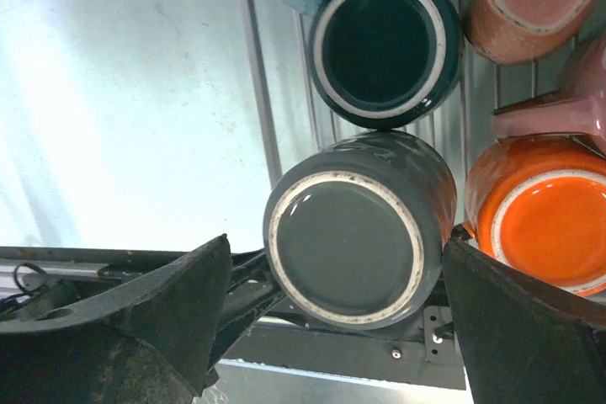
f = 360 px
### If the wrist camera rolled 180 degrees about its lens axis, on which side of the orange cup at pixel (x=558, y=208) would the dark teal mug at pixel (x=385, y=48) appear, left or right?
Right.

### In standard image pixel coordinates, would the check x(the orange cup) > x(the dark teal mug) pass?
Yes.

